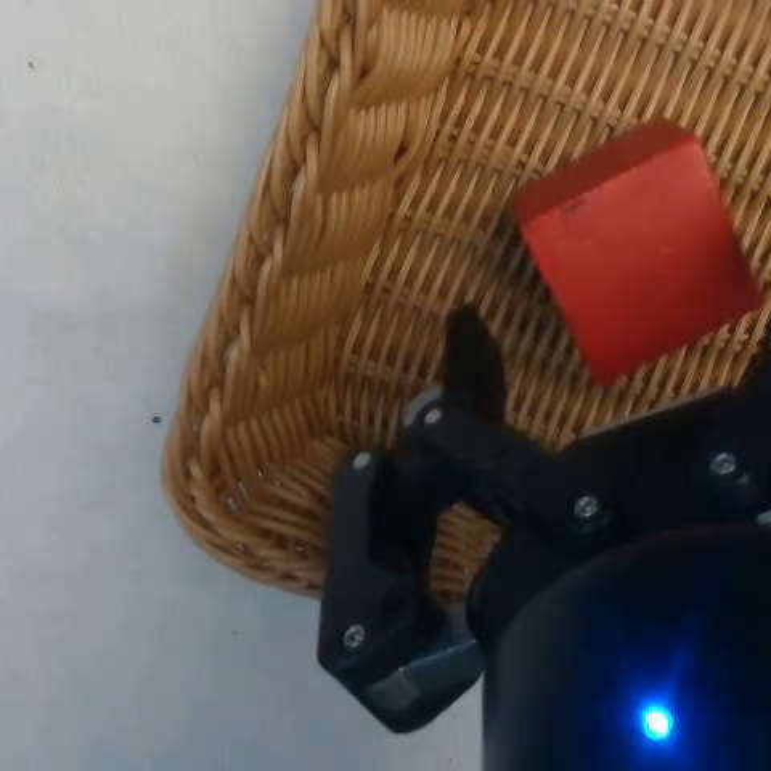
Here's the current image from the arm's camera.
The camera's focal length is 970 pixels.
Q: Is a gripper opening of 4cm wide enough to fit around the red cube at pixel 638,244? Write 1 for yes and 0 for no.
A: 0
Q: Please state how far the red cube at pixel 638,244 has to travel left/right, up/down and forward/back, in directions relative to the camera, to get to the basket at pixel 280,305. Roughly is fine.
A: 10cm left, 1cm down, 1cm forward.
